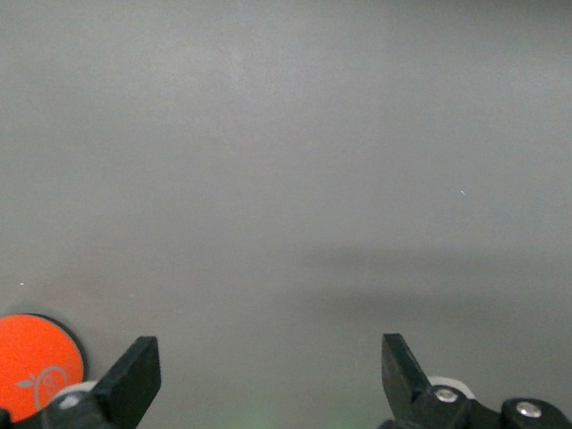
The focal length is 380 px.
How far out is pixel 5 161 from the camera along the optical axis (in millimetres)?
598

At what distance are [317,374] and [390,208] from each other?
0.301 meters

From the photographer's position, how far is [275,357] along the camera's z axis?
632mm

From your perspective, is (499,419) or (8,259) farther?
(8,259)

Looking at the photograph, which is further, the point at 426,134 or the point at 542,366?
the point at 542,366

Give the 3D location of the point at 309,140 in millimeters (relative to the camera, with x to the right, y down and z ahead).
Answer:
(34, -109, 565)

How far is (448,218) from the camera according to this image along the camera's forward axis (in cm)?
57.4

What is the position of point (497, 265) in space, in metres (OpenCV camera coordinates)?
(0.329, 0.080, 0.583)

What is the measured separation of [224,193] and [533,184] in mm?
464

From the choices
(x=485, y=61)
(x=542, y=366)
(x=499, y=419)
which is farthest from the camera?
(x=542, y=366)

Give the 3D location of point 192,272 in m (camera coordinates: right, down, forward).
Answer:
(-0.149, 0.093, 0.614)

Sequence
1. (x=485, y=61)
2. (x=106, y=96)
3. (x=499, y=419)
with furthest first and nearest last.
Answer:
(x=106, y=96)
(x=485, y=61)
(x=499, y=419)

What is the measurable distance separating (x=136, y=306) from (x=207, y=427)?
0.248 metres

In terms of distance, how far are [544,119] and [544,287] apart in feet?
0.846

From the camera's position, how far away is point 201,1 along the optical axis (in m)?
0.539

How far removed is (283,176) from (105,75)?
0.301 m

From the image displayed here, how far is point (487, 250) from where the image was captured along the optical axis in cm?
58.0

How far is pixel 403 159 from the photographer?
22.14 inches

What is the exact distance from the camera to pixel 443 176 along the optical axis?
0.563 m

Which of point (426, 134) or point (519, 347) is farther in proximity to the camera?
point (519, 347)

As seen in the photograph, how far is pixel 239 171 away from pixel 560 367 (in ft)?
1.994

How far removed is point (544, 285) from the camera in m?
0.584

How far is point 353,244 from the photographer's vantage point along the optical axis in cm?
59.0
